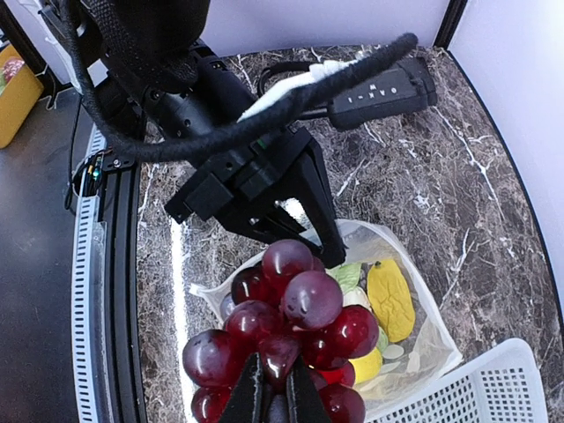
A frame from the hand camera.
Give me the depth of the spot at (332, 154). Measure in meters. 0.486 m
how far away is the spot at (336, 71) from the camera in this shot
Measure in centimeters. 7.7 cm
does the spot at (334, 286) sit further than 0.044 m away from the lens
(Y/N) Y
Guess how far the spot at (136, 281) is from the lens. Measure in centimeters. 41.7 cm
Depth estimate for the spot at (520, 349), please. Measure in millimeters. 255 mm
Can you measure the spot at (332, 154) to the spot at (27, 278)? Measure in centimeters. 59.4 cm
